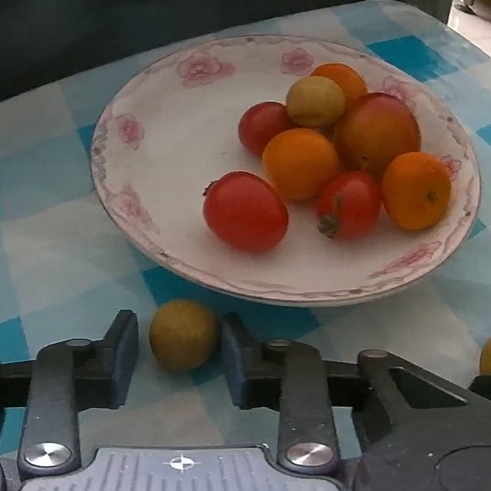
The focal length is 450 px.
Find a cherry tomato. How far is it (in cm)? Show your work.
Pixel: (243, 209)
Endpoints: (214, 181), (277, 244)
Apparent size = √((277 - 214)² + (244 - 181)²) = 89 px
Real size ≈ 3.6 cm
Depth = focal length × real size / apparent size = 450 × 3.6 / 89 = 18.2 cm
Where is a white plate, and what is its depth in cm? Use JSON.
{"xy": [167, 134], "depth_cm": 22.9}
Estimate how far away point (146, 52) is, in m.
0.297
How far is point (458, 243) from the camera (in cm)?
14.6
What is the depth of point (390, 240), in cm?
17.6
